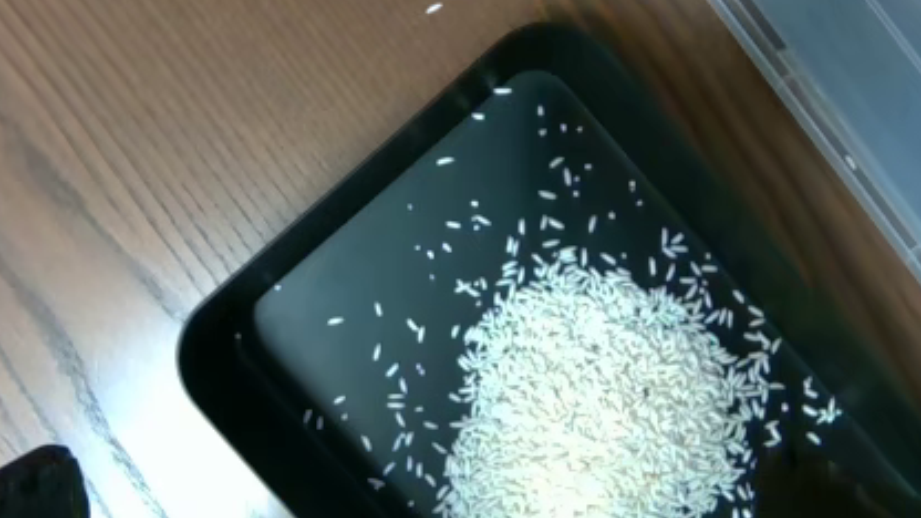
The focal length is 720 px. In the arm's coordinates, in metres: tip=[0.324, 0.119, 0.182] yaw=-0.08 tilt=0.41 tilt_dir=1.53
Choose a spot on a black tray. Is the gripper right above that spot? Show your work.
Black tray: at (215, 370)
Going straight down, the gripper lands at: (419, 290)
Error right in the image ~ -0.081 m
Error up in the image ~ -0.033 m
Image right, in the arm's axes = (cos(yaw), sin(yaw)) = (cos(-0.08), sin(-0.08)) = (0.997, -0.080)
Image up, in the arm's axes = (-sin(yaw), cos(yaw)) = (0.080, 0.997)
Move = error right * image right + error up * image up = -0.081 * (0.997, -0.080) + (-0.033) * (0.080, 0.997) = (-0.083, -0.026) m
New position = tip + move = (0.324, 0.119) + (-0.083, -0.026) = (0.241, 0.093) m
Length of the move = sqrt((-0.083)**2 + (-0.026)**2) = 0.087 m
Lined up (within 0.02 m)? 0.087 >= 0.02, so no
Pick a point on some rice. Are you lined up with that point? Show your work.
Rice: at (601, 415)
Going straight down, the gripper lands at: (419, 290)
Error right in the image ~ 0.072 m
Error up in the image ~ -0.048 m
Image right, in the arm's axes = (cos(yaw), sin(yaw)) = (cos(-0.08), sin(-0.08)) = (0.997, -0.080)
Image up, in the arm's axes = (-sin(yaw), cos(yaw)) = (0.080, 0.997)
Move = error right * image right + error up * image up = 0.072 * (0.997, -0.080) + (-0.048) * (0.080, 0.997) = (0.068, -0.054) m
New position = tip + move = (0.324, 0.119) + (0.068, -0.054) = (0.392, 0.065) m
Length of the move = sqrt(0.068**2 + (-0.054)**2) = 0.087 m
Lined up (within 0.02 m)? 0.087 >= 0.02, so no
